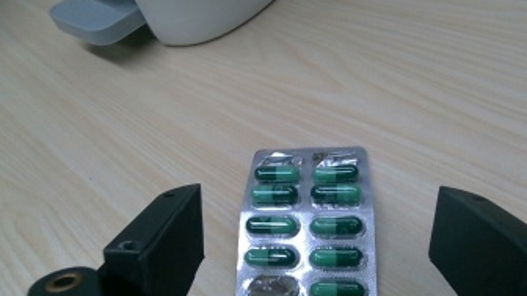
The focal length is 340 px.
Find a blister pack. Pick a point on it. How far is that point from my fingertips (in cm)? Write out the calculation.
Where the fingertips would meet: pixel (310, 199), depth ≈ 11.2 cm
Blister pack: pixel (308, 237), depth ≈ 13.7 cm
Ahead = object depth - fingertip depth = 13.7 - 11.2 = 2.5 cm
Right of the fingertips ≈ 0.1 cm
Down from the fingertips ≈ 1.7 cm
Total distance = √(ahead² + right² + down²) = √(2.5² + 0.1² + 1.7²) = 3.0 cm
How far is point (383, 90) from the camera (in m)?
0.19
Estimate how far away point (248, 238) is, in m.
0.14
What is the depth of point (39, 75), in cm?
24.5
